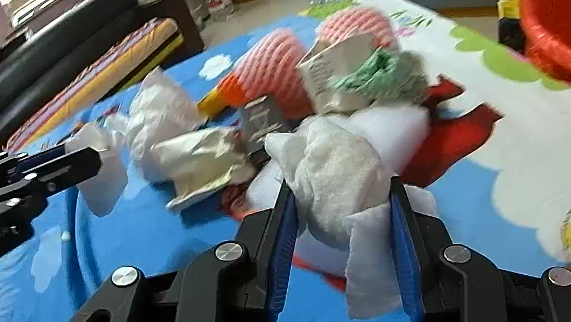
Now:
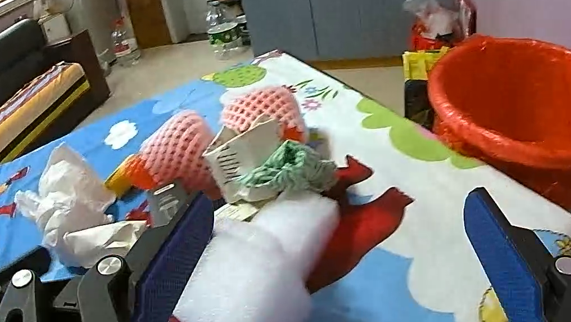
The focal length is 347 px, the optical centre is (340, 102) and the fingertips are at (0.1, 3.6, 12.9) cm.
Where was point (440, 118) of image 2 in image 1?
[532, 42]
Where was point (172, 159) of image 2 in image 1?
[265, 73]
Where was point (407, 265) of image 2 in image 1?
[493, 177]
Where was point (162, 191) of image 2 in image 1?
[253, 103]
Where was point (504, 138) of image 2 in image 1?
out of view
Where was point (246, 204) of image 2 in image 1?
[337, 114]
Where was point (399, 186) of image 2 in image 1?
[490, 103]
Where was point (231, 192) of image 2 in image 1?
[323, 103]
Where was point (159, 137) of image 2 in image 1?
[252, 54]
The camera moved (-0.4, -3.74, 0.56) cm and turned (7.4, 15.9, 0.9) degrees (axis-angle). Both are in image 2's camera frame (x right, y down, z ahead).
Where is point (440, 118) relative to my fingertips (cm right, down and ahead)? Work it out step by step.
Match in image 1: (532, 42)
Lens distortion: too large to triangulate
Depth ~ 35.0 cm
Right of the camera ~ 10.4 cm
Down from the camera ~ 1.7 cm
Offset = (right, down, depth) - fingertips = (10.4, 1.7, 35.0) - (0.1, 3.6, 12.9) = (10.3, -1.9, 22.1) cm
Between the fingers? no
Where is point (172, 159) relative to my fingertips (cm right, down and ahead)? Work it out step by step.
Match in image 1: (265, 73)
Lens distortion: too large to triangulate
Depth ~ 28.5 cm
Right of the camera ~ -15.2 cm
Down from the camera ~ 5.2 cm
Offset = (right, down, depth) - fingertips = (-15.2, 5.2, 28.5) - (0.1, 3.6, 12.9) = (-15.3, 1.6, 15.6) cm
Between the fingers? no
